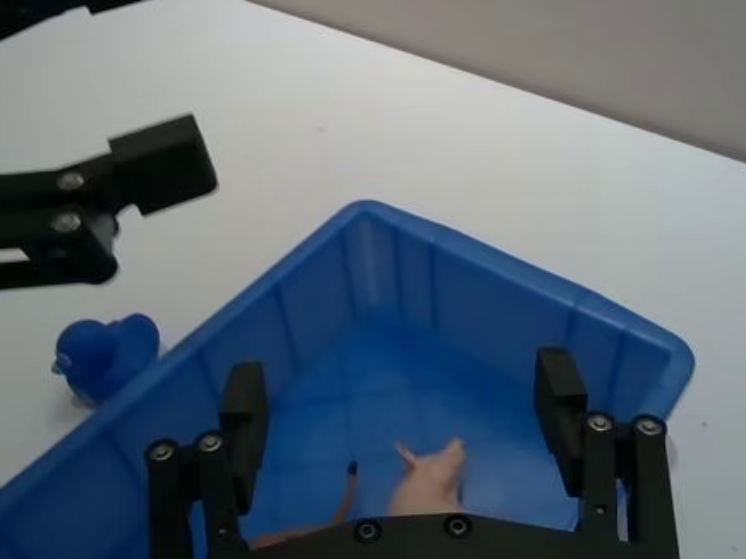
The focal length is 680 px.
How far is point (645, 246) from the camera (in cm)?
41.2
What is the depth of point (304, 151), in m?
0.51
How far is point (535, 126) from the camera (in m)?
0.51
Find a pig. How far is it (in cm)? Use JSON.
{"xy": [427, 489], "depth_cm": 27.6}
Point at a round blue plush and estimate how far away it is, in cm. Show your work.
Position in the image: (100, 355)
Opposite edges: (67, 381), (143, 314)
Apparent size = √((143 − 67)² + (381 − 314)²) = 101 px
Physical size ≈ 4.8 cm
Depth = focal length × physical size / apparent size = 680 × 4.8 / 101 = 32.3 cm
